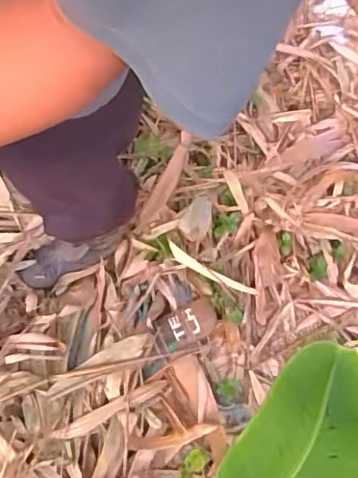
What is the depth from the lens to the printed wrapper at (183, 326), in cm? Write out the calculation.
Edge pixels: (156, 342), (215, 312)
True span across the view ≈ 14.7 cm
Apparent span = √((215 - 156)² + (342 - 312)²) = 66 px
Focal length ≈ 540 px
Depth = focal length × true span / apparent span = 540 × 14.7 / 66 = 120.3 cm
